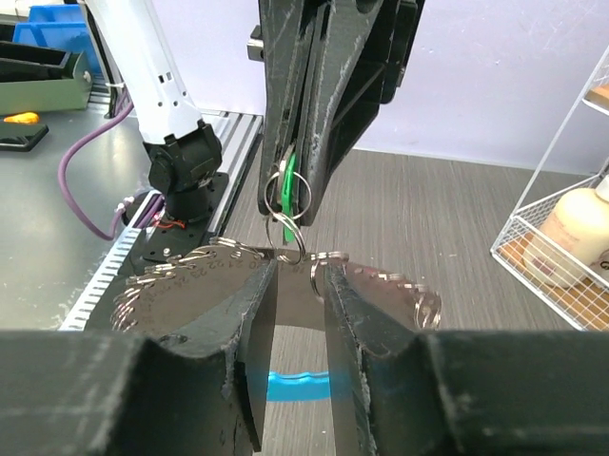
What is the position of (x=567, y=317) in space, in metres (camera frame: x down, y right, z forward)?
(0.114, 0.331, 0.466)

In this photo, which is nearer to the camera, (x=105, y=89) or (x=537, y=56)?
(x=537, y=56)

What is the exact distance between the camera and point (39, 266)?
48.2 cm

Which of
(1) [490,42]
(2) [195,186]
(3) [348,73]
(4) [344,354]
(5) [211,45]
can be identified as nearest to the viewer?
(4) [344,354]

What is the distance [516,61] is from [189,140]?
566mm

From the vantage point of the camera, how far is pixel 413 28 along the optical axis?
156 millimetres

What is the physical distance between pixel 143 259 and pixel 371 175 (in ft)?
1.296

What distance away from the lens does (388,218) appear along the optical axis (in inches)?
22.95

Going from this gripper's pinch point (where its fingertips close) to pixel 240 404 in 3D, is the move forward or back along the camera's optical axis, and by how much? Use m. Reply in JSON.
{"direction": "back", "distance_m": 0.082}

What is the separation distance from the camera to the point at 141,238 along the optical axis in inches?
20.47

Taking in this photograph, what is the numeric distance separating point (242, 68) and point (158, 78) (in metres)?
0.345

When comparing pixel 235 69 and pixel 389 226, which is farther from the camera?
pixel 235 69

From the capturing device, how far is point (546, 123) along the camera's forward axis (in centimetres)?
70.5

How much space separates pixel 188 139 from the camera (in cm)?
44.9

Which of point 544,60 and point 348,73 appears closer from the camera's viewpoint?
point 348,73

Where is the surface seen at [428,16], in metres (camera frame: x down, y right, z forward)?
(-0.345, 0.201, 0.603)

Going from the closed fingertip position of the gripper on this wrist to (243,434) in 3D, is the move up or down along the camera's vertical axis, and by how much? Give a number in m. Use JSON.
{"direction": "down", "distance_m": 0.025}

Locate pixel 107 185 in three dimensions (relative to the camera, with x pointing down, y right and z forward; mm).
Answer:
(-68, -324, 603)

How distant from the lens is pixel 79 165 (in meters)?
0.635

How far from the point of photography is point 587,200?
1.388 feet

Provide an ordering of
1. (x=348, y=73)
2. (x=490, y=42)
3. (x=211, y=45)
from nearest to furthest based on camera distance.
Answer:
(x=348, y=73) < (x=490, y=42) < (x=211, y=45)

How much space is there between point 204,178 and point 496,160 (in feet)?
2.014

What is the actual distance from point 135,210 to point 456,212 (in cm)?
50.4

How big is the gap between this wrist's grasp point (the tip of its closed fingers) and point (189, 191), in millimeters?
389

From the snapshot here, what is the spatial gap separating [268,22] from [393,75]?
0.221ft

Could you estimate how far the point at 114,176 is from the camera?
62.0cm

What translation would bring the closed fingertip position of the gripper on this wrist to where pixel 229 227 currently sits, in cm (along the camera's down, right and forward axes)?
(-1.8, -11.0, 40.4)
